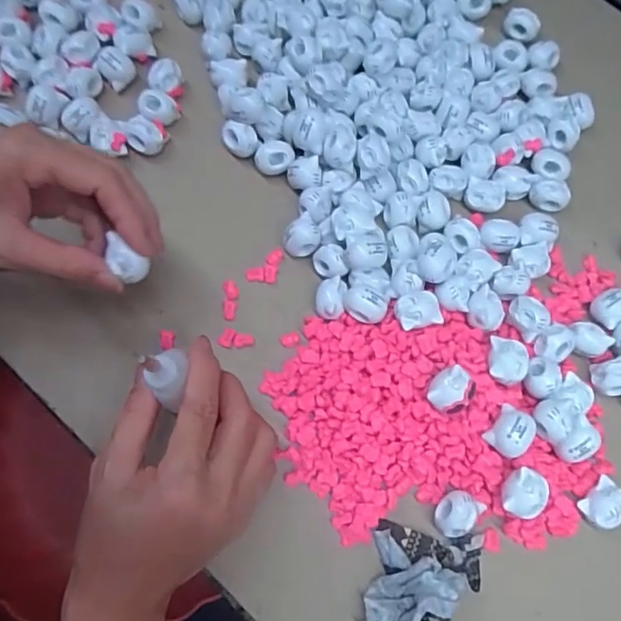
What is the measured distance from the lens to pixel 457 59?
0.391 metres

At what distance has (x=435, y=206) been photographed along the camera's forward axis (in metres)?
0.362

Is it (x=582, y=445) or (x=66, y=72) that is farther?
(x=66, y=72)

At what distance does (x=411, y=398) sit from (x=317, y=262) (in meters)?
0.101

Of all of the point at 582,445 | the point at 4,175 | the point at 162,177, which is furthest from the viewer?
the point at 162,177

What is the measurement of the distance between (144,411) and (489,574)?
21.0cm

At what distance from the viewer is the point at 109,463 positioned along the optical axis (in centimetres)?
28.1

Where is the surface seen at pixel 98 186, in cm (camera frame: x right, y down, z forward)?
(-10.0, -5.9, 26.7)

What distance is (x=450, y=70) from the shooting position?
1.286 ft

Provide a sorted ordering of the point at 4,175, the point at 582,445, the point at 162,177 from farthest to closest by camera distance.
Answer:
1. the point at 162,177
2. the point at 582,445
3. the point at 4,175

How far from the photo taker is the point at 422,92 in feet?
1.257

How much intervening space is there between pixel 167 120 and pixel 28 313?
153 millimetres

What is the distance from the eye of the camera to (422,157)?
37.4cm

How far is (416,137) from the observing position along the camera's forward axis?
37.6 cm

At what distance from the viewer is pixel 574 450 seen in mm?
315

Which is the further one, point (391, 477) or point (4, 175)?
point (391, 477)

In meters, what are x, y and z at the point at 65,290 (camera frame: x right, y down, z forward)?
(-0.152, -0.013, 0.355)

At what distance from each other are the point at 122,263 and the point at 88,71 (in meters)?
0.172

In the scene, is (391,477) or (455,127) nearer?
(391,477)

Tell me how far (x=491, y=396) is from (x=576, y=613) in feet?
0.419

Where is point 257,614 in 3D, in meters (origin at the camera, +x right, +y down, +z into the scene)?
(-0.028, 0.163, 0.306)

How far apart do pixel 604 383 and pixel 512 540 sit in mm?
108

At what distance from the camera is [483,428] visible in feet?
1.035
